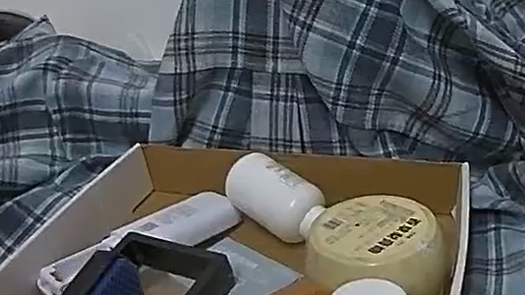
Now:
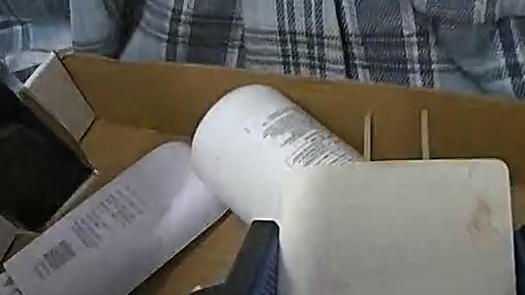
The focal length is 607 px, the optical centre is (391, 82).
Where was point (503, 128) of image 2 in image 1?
[379, 174]
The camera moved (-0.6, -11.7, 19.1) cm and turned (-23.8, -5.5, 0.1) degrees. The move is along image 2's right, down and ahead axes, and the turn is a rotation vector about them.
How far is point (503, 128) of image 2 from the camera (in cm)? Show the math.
Match in image 1: (379, 174)
Lens distortion: small
Without the rotation = (379, 174) rotated by (23.8, 5.5, -0.1) degrees = (439, -83)
Disparity in y = -83 - 128 = -211 px
Pixels from centre = -83 - 82 = -165 px
Depth = (focal length · move down - pixels from centre · move ahead) / disparity = (607 · (-11.7) - (-165) · 19.1) / (-211) = (-7101.9 - (-3151.5)) / (-211) = -3950.4 / (-211) = 18.7 cm
